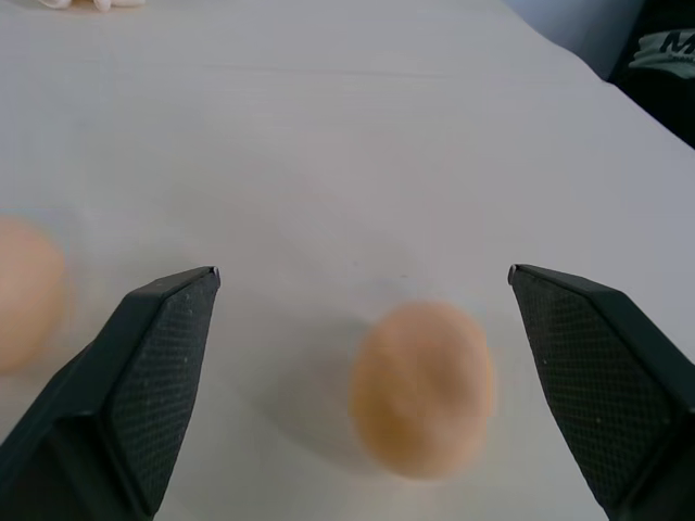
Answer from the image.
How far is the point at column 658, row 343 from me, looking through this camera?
6.4cm

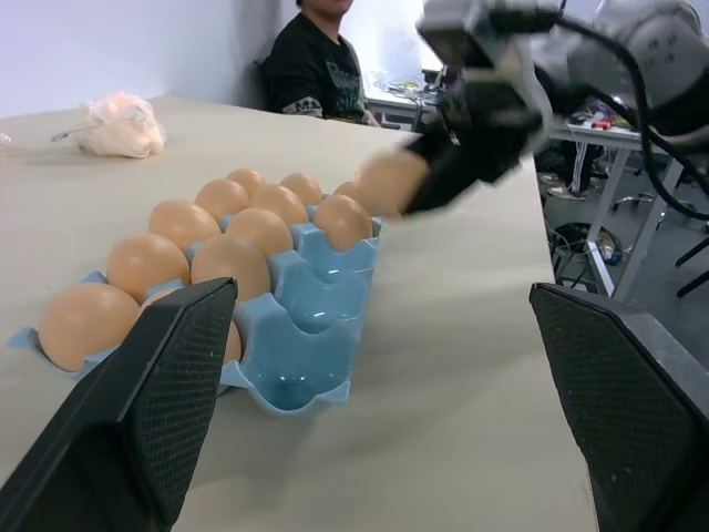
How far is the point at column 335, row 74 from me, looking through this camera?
117.9cm

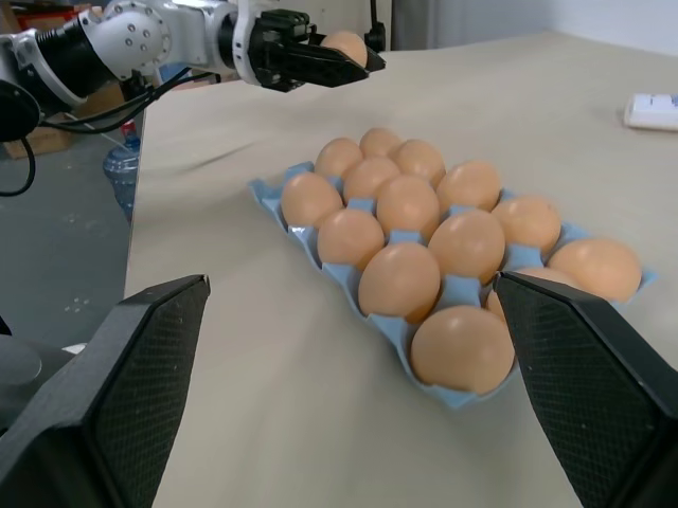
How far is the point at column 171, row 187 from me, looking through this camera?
42.4cm

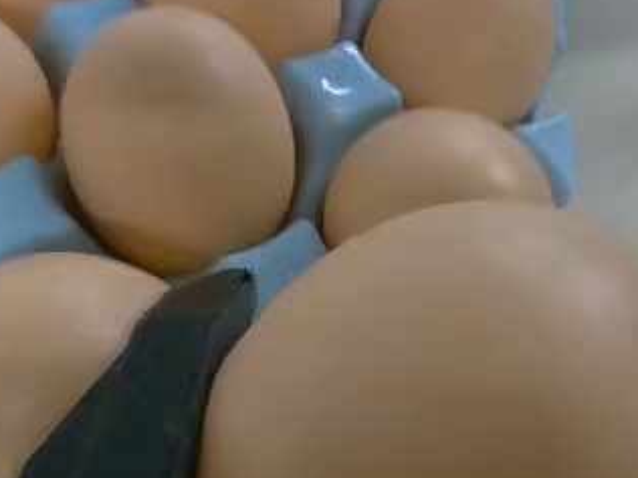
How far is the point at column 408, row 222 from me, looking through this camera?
7.5cm

